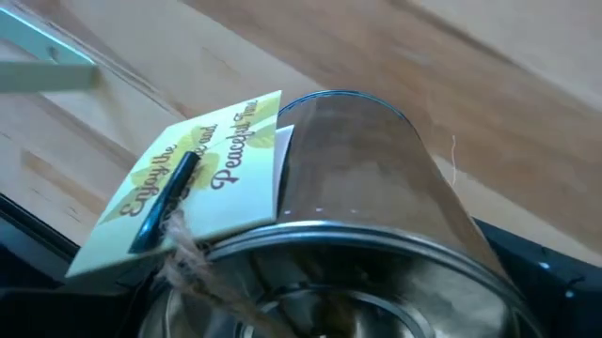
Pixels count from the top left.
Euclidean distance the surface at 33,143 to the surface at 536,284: 27.7 cm
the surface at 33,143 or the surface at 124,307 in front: the surface at 124,307
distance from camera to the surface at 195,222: 6.9 cm
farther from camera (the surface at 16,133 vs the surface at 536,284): the surface at 16,133
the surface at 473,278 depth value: 6.3 cm
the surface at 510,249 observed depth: 7.5 cm
